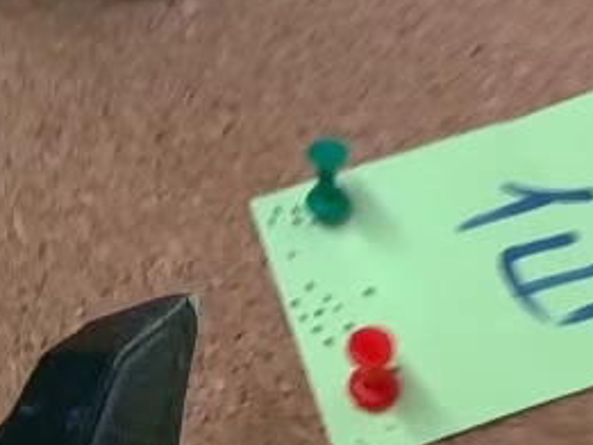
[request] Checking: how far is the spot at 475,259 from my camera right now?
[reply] About 14.3 cm from the camera.
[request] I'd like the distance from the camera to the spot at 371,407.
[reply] It's roughly 13.0 cm from the lens.
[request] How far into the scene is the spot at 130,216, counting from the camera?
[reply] Estimated at 15.5 cm.
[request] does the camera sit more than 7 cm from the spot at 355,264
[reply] Yes.
